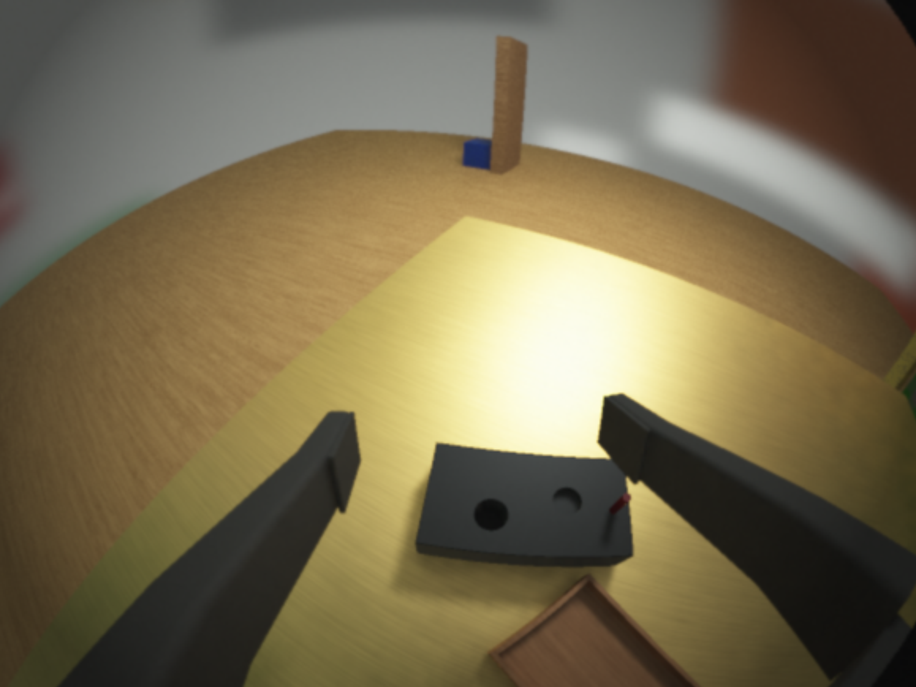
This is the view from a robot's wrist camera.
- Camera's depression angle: 43 degrees
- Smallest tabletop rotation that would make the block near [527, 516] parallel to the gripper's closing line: 12 degrees
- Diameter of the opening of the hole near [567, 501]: 1.5 centimetres
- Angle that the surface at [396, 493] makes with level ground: 0 degrees
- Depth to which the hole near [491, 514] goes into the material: 1.8 centimetres
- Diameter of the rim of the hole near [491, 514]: 1.6 centimetres
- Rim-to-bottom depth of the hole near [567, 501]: 0.4 centimetres
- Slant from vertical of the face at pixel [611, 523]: 90 degrees
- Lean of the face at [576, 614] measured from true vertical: 90 degrees
